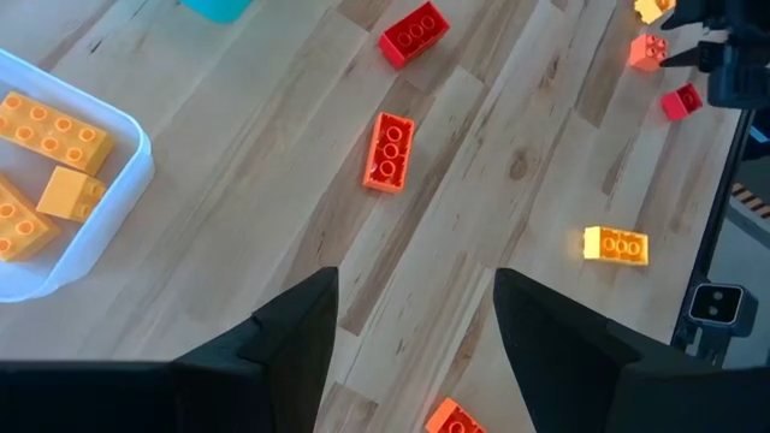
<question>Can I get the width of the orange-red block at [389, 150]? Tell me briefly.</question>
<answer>Approximately 34 mm.</answer>
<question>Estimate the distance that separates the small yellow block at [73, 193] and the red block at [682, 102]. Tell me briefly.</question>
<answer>approx 601 mm</answer>
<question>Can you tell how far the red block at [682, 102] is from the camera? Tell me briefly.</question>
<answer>Estimated at 452 mm.</answer>
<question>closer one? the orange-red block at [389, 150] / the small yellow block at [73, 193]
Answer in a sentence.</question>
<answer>The small yellow block is nearer.</answer>
